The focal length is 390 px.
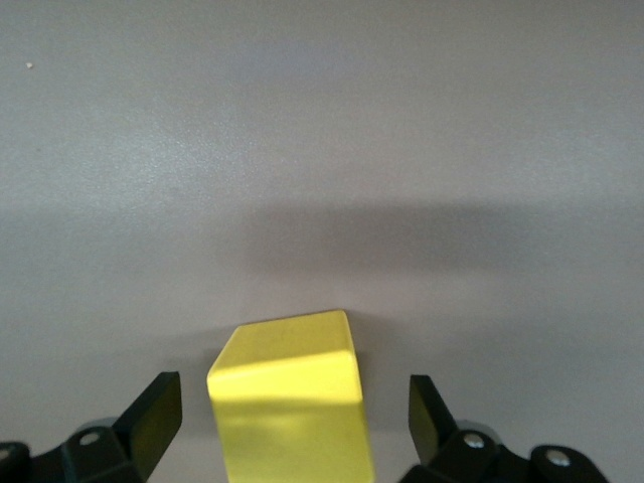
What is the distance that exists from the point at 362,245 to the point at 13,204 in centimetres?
15.3

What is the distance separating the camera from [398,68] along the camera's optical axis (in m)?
0.162

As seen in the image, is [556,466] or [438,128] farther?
[438,128]

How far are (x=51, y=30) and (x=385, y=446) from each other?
9.17 inches

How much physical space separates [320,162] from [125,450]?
0.123 metres

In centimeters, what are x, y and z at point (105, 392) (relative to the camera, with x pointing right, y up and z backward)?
(-10.2, -7.0, -17.9)

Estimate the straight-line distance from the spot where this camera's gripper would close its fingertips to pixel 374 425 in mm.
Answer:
47

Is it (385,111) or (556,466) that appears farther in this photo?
(385,111)

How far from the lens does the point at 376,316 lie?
175 mm

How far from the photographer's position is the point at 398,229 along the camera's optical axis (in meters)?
0.170

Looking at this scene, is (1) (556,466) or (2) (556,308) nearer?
(1) (556,466)

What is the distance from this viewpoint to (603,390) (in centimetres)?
18.0

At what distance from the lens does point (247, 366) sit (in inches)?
5.02

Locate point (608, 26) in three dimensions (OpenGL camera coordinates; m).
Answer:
(0.118, 0.090, -0.160)

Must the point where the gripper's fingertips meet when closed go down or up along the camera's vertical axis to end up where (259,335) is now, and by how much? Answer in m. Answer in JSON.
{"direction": "up", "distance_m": 0.023}

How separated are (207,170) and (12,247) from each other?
94mm

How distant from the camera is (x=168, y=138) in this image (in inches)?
6.48

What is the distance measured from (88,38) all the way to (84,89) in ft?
0.066

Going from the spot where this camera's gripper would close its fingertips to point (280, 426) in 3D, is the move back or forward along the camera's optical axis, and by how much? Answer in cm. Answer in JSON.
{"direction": "back", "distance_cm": 3.7}

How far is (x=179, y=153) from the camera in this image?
16.6 cm

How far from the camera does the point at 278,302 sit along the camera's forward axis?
174 millimetres

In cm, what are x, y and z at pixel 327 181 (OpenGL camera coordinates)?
(0.1, 2.6, -16.7)

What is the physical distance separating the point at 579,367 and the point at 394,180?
0.402 ft

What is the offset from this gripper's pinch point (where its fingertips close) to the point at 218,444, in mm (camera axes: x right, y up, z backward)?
(-39, -35, -19)

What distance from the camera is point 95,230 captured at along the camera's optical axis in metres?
0.169
